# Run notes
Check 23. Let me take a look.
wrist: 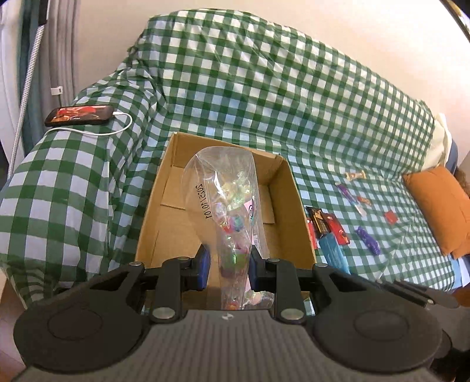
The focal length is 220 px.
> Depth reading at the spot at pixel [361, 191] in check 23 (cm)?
76.5
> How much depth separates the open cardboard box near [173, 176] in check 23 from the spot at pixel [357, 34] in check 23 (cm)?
11.7
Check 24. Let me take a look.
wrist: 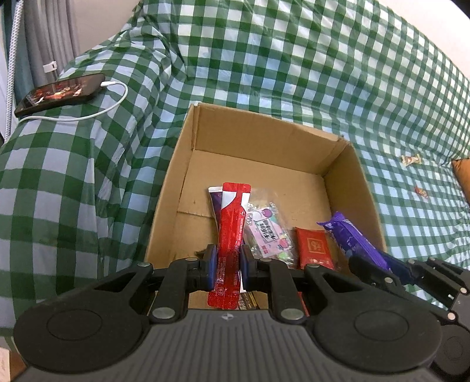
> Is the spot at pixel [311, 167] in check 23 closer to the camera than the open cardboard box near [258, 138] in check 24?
No.
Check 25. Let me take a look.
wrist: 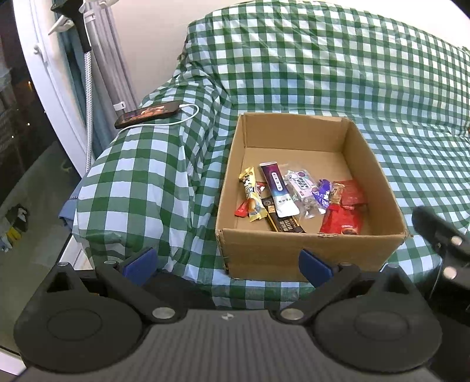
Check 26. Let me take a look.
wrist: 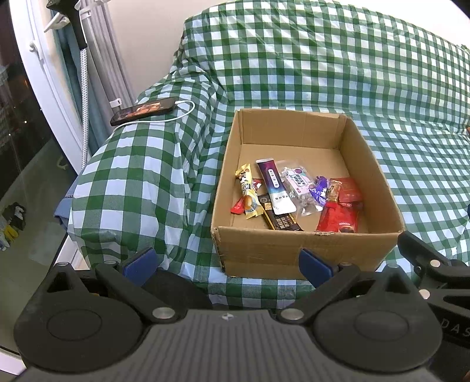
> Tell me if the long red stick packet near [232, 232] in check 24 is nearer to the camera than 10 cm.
No.
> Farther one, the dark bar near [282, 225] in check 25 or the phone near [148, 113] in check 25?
phone
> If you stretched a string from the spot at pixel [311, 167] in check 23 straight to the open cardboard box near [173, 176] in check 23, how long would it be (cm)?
51.2
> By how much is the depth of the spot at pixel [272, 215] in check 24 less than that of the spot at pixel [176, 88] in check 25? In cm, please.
27.2
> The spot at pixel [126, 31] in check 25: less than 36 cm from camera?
No.
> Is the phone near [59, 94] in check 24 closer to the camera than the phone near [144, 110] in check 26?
Yes.
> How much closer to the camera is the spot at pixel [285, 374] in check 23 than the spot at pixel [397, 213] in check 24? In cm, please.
40.6
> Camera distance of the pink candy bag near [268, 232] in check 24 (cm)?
31.3
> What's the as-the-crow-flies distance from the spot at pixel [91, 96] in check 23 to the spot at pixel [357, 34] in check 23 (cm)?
104.6
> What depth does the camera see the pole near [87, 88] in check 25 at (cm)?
58.5
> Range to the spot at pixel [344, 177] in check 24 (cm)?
34.7
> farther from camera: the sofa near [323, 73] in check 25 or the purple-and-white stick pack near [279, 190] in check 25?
sofa
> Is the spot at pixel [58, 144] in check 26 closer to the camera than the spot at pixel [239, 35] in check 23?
No.
